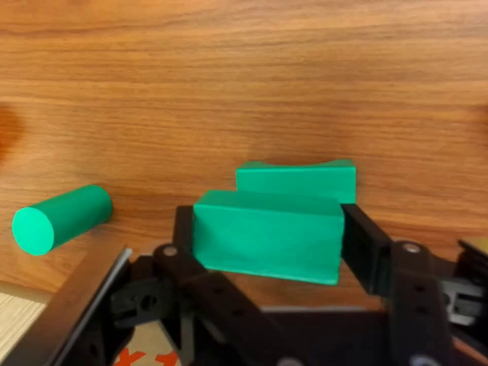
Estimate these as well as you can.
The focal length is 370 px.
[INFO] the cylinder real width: 2.9 cm
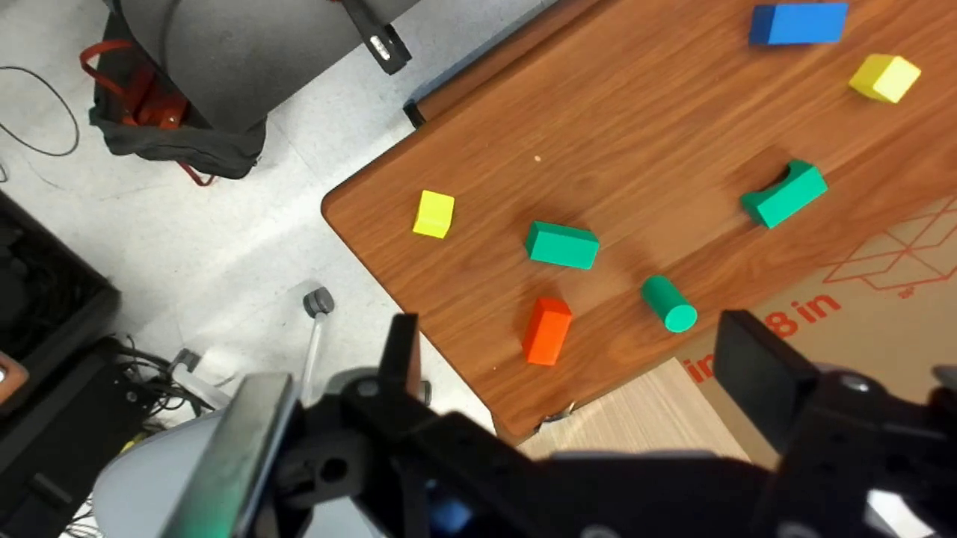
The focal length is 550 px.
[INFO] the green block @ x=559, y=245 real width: 3.6 cm
